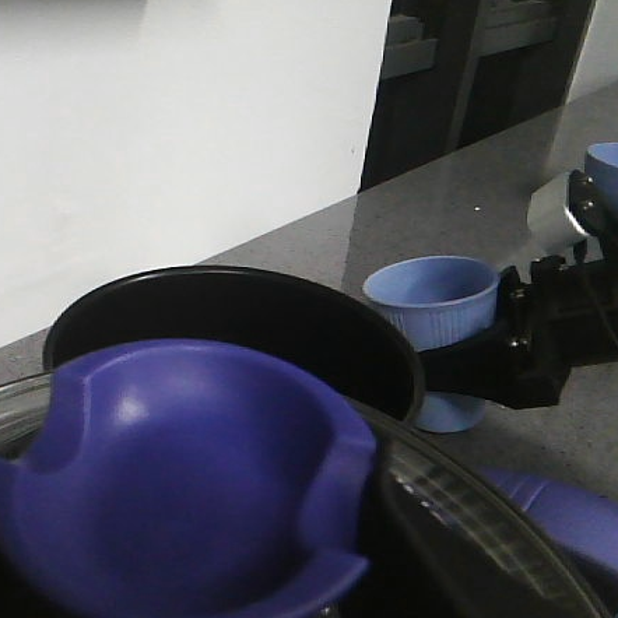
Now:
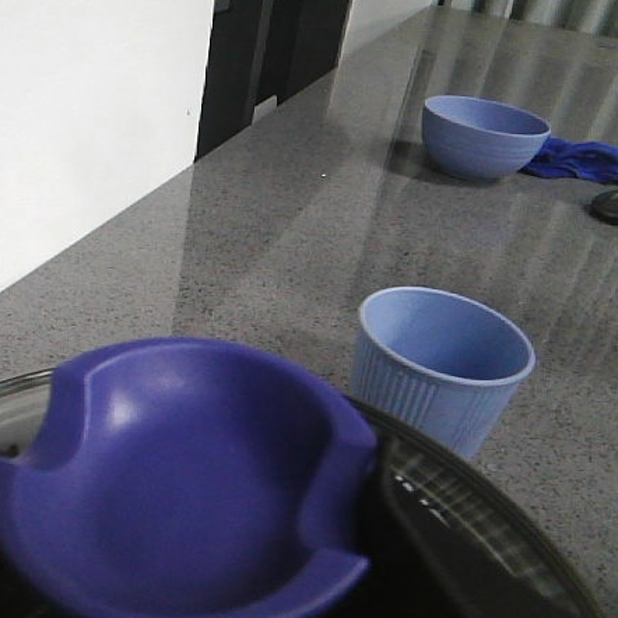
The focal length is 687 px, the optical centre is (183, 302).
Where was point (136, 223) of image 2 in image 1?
[295, 234]
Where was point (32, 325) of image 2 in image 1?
hidden
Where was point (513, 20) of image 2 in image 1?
out of view
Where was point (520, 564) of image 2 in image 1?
on the gripper
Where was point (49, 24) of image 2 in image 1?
[232, 82]
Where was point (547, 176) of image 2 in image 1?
out of view
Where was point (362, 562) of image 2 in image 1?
on the gripper
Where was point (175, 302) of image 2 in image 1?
hidden
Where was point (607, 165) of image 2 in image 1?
out of view
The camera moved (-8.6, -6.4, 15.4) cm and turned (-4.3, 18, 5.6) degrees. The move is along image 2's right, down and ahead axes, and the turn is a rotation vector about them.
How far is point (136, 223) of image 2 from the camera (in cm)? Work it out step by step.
In image 1: (295, 234)
Lens distortion: small
Without the rotation = (295, 234) rotated by (4.3, -18, -5.6) degrees = (68, 181)
Parallax in x = 68 - 136 = -68 px
Pixels from centre = 68 - 183 = -115 px
Depth = (focal length * move right - pixels from centre * move ahead) / parallax = (687 * (-8.6) - (-115) * 15.4) / (-68) = (-5908.2 - (-1771)) / (-68) = -4137.2 / (-68) = 60.8 cm
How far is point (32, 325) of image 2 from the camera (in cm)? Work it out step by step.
In image 1: hidden, so can't triangulate
Estimated depth: about 47.2 cm
